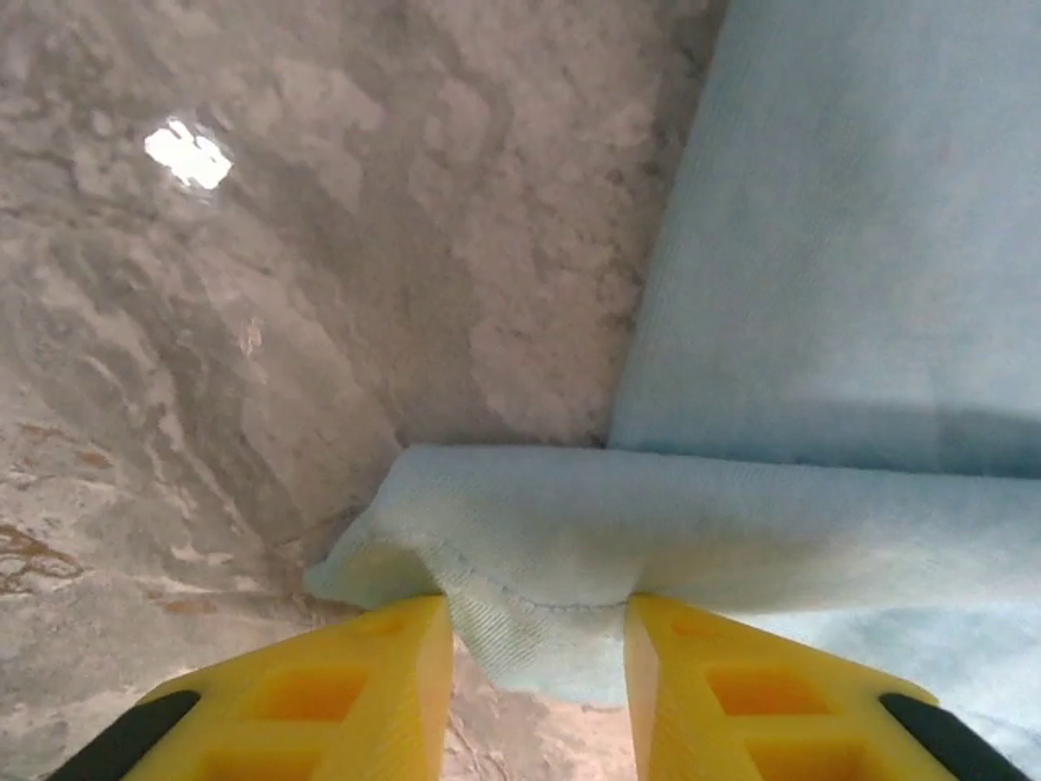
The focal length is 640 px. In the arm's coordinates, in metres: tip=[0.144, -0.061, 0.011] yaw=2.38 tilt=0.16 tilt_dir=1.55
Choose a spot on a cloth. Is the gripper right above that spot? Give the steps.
Cloth: pixel (833, 381)
Going straight down, the gripper lands at: (537, 631)
Error right in the picture ≈ 0.036 m
Error up in the picture ≈ 0.039 m
Picture right, in the arm's axes = (cos(yaw), sin(yaw)) = (cos(2.38), sin(2.38)) = (-0.724, 0.690)
Picture up, in the arm's axes = (-sin(yaw), cos(yaw)) = (-0.690, -0.724)
Move = error right · picture right + error up · picture up = 0.036 · (-0.724, 0.690) + 0.039 · (-0.690, -0.724) = (-0.053, -0.003) m
New position = tip + move = (0.144, -0.061) + (-0.053, -0.003) = (0.091, -0.064) m
Distance to move = √((-0.053)² + (-0.003)²) = 0.053 m
Lined up (within 0.02 m)? 0.053 ≥ 0.02, so no
